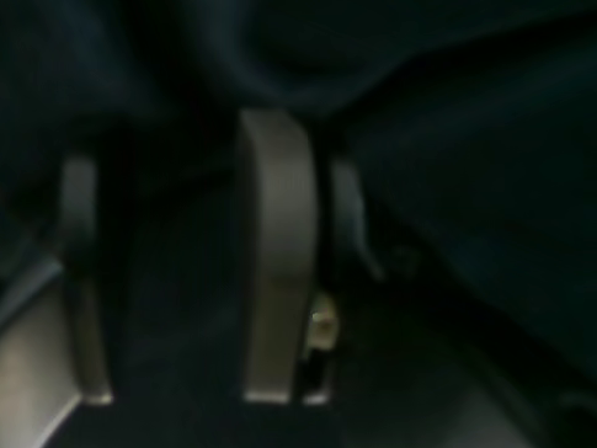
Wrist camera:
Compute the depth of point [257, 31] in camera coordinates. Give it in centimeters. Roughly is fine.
Roughly 12 cm.
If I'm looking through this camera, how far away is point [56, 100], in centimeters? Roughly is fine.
Roughly 11 cm.
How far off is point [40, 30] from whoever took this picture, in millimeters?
Roughly 109 mm.
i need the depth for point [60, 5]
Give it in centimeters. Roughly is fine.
Roughly 11 cm.
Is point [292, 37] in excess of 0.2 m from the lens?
Nope.
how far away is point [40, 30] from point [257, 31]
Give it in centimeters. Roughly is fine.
Roughly 4 cm.
